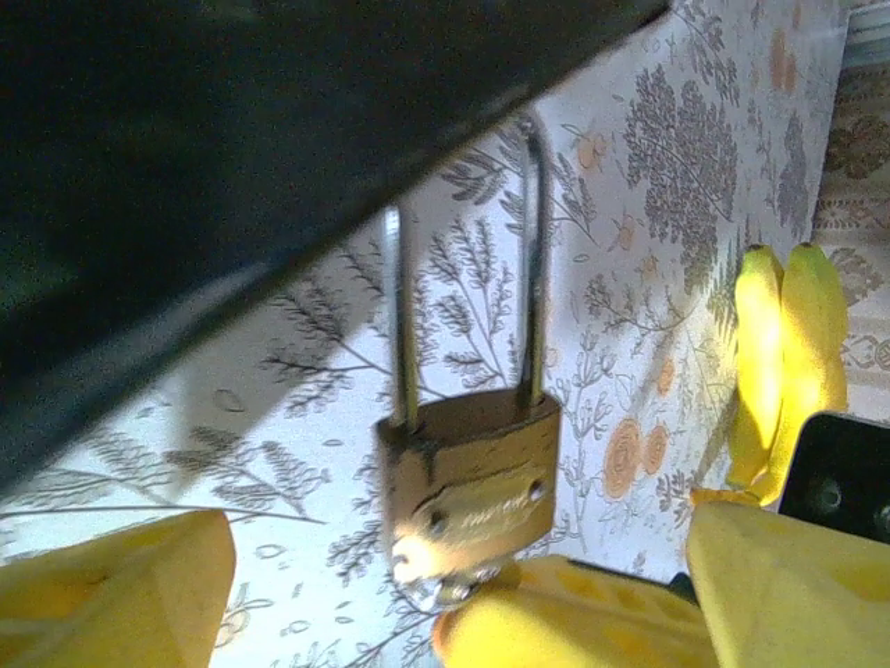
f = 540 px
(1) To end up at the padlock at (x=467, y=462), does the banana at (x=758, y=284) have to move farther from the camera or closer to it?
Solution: closer
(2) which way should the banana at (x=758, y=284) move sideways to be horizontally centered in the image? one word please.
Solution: left
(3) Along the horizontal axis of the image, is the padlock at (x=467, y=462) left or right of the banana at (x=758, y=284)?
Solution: left
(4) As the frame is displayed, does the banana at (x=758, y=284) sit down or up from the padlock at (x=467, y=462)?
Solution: up
